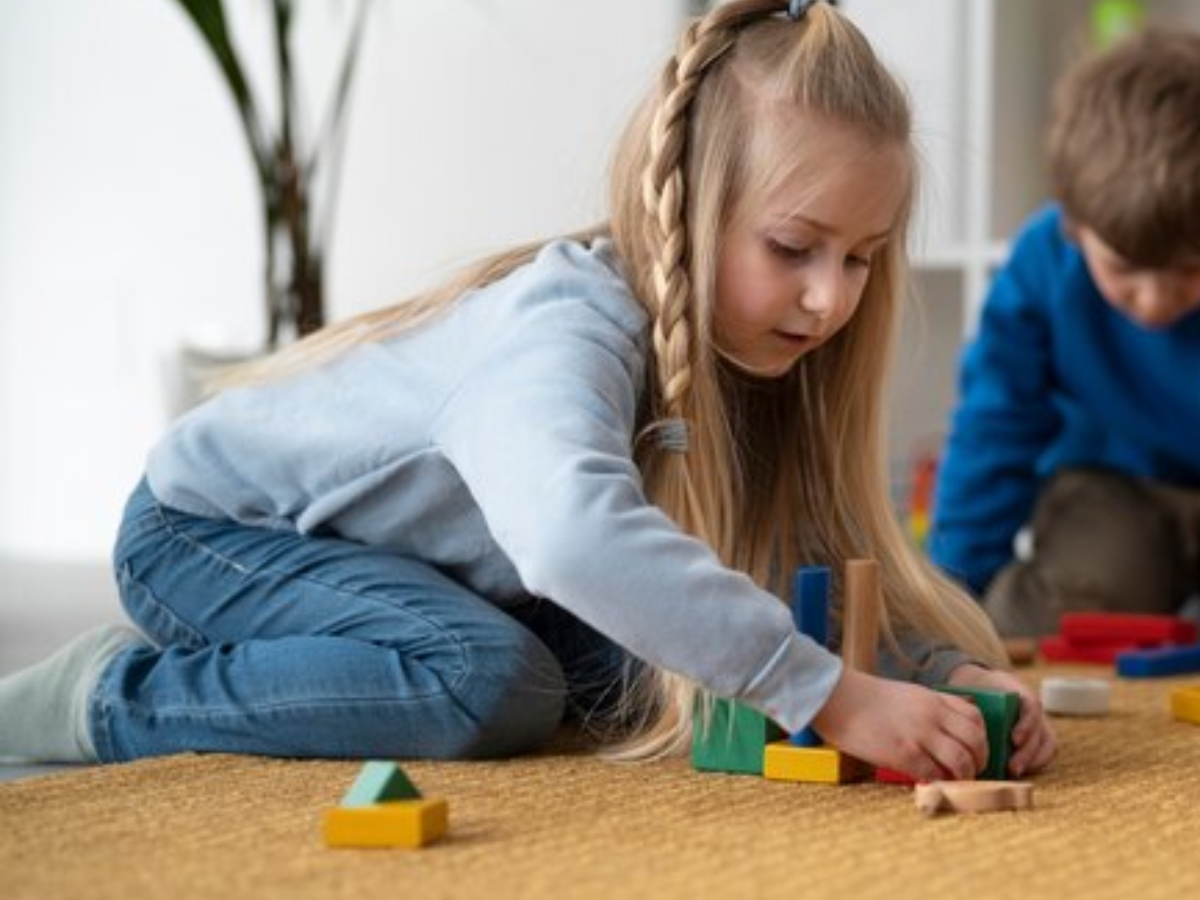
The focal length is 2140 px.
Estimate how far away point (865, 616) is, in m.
1.16
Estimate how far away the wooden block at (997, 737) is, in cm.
113.0
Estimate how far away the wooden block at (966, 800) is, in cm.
104.3
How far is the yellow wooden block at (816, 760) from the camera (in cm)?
113.5
